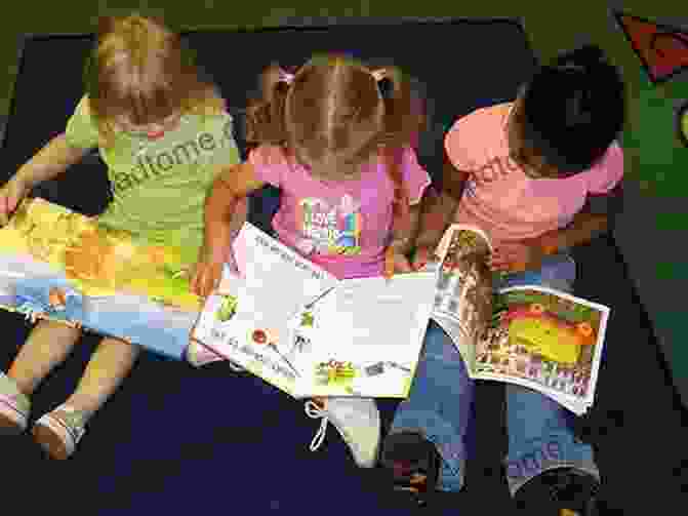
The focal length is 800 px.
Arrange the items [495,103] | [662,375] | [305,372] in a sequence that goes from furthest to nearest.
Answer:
[495,103], [662,375], [305,372]

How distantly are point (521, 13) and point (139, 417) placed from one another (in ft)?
4.56

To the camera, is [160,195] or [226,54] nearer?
[160,195]

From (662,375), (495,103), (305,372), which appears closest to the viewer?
(305,372)

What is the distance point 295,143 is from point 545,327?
1.73ft

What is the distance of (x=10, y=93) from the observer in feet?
6.06

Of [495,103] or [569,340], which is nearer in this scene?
[569,340]

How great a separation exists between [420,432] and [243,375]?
38 centimetres

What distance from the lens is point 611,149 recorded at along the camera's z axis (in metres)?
1.32

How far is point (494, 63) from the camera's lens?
1.89m

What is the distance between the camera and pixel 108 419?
4.56 ft

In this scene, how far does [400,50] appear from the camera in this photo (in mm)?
1919

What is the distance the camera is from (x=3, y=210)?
4.56 feet

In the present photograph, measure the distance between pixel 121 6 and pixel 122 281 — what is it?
100 centimetres

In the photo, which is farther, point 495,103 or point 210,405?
point 495,103

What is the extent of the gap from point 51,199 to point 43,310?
36 cm

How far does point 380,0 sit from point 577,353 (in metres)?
1.15

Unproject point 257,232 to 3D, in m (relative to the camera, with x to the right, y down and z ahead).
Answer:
(-0.14, -0.04, 1.30)

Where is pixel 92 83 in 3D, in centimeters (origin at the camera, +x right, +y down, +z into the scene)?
(-38, -26, 120)

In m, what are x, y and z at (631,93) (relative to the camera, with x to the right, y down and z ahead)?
(0.71, -0.40, 1.96)

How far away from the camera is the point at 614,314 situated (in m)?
1.57

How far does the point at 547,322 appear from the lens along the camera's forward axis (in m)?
1.33

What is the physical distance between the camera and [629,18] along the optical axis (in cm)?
210
